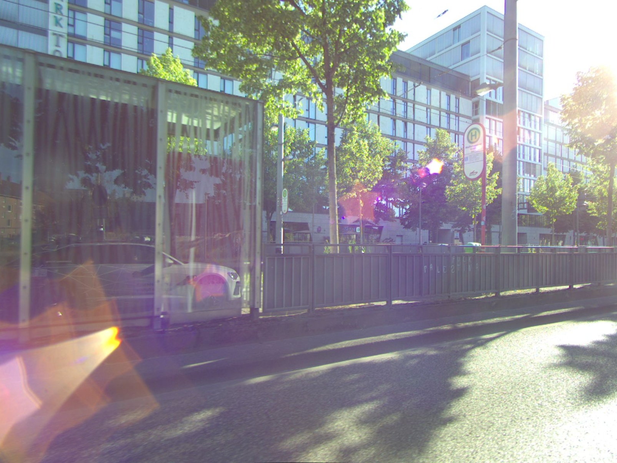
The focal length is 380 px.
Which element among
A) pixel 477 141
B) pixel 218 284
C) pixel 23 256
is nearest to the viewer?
pixel 23 256

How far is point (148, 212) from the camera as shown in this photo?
13.1ft

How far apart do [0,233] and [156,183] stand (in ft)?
4.85

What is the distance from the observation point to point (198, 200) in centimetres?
462

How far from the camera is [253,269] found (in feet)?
15.7

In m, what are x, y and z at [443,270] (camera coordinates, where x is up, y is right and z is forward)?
(-0.66, 2.39, 6.77)

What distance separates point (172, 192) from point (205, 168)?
1.62ft

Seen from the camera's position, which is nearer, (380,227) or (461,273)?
(461,273)

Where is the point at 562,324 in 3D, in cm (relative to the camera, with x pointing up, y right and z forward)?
(-155, 440, 662)

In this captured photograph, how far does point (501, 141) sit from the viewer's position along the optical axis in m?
8.76

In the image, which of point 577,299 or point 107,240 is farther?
point 577,299

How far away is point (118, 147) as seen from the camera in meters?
4.15

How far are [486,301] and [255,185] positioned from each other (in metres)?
4.93

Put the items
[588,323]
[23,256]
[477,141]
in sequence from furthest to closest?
[477,141], [588,323], [23,256]

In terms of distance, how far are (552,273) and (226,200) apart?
770cm

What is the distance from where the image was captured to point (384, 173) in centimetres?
3504

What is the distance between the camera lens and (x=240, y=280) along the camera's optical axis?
4.92m

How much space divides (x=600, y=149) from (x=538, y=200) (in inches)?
925

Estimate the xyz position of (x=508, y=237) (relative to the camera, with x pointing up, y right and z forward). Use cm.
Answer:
(-12, 448, 860)

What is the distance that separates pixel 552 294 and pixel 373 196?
2682 cm

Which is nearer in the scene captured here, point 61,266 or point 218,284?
point 61,266

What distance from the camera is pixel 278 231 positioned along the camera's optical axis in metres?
18.2

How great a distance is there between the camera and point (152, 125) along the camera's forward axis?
421 cm
